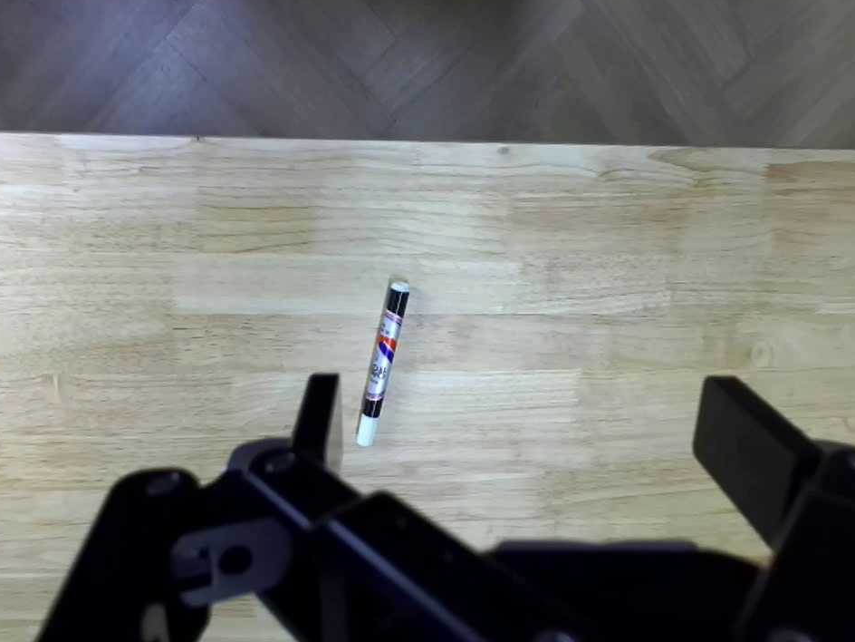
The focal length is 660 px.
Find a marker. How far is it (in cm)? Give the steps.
Location: (397, 291)
Opposite edges: (361, 445), (401, 281)
Size in pixels = √((401 - 361)² + (445 - 281)²) = 169 px
True size ≈ 14.8 cm
Distance from the camera = focal length · true size / size in pixels = 660 · 14.8 / 169 = 57.8 cm
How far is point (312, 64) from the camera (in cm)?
112.0
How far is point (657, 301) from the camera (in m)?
0.566
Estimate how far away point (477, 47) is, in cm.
113.2
